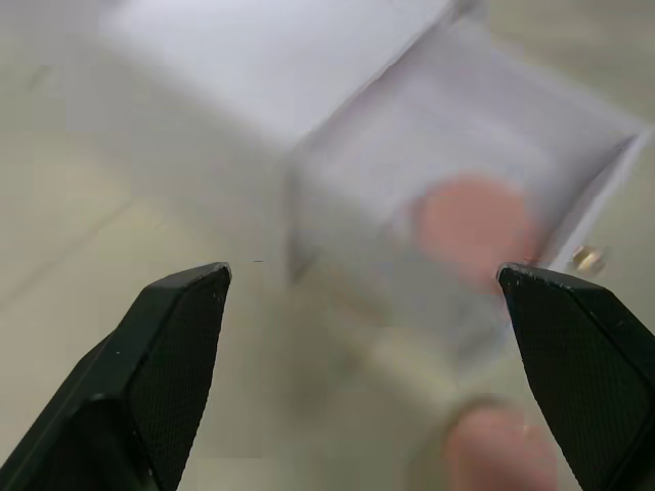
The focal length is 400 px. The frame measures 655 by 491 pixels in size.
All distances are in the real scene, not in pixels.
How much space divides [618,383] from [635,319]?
0.01m

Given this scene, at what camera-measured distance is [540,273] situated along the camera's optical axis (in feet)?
0.29

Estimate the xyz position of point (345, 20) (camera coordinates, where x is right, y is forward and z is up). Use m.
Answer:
(0.010, 0.207, 0.116)

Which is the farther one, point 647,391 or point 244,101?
point 244,101

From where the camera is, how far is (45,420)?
0.05 meters

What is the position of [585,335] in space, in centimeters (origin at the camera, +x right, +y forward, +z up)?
(4.4, 6.8, -1.6)

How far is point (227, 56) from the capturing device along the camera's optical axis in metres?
0.18

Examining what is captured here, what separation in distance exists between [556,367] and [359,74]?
0.15 meters

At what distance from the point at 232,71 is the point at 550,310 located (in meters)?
0.16

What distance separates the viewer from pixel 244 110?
0.16 m

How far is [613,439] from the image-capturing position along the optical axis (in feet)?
0.20

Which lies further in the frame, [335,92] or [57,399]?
[335,92]

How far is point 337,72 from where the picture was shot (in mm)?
183

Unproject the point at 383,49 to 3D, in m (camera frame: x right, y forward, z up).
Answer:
(0.028, 0.197, 0.095)

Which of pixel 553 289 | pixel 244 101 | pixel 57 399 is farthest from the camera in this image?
pixel 244 101

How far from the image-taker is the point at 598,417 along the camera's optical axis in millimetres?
65

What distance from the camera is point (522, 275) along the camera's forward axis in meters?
0.09

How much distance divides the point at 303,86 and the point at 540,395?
0.15 m

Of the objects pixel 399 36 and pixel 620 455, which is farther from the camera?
pixel 399 36

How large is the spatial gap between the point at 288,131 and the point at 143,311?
0.11 metres

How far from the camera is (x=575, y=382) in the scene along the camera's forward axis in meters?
0.07

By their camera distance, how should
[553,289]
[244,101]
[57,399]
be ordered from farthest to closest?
[244,101]
[553,289]
[57,399]

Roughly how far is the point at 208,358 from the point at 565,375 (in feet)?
0.23
